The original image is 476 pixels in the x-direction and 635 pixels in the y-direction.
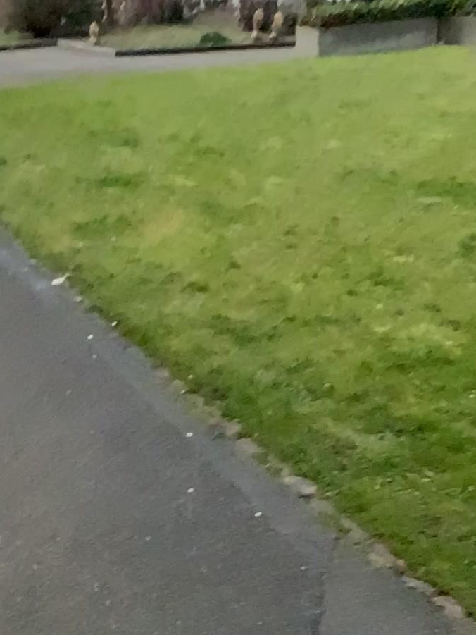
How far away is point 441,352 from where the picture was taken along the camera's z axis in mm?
4158

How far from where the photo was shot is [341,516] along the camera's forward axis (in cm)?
314

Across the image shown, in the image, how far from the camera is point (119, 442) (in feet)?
12.1

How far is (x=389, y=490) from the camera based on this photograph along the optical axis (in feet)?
10.7

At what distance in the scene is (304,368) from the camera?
164 inches

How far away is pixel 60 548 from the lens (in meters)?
3.02
